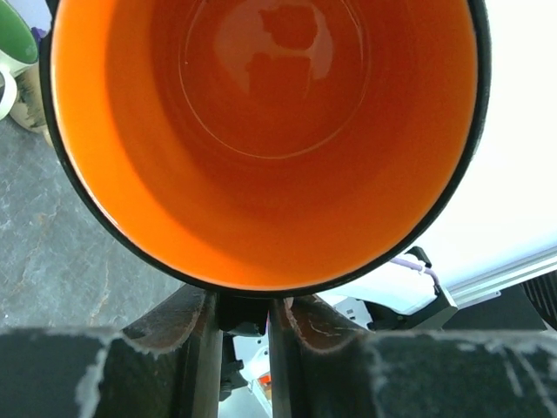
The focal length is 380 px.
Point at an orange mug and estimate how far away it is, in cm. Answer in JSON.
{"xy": [265, 122], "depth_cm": 13.9}
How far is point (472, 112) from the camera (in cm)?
7.2
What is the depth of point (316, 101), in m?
0.133
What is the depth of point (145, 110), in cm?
11.4
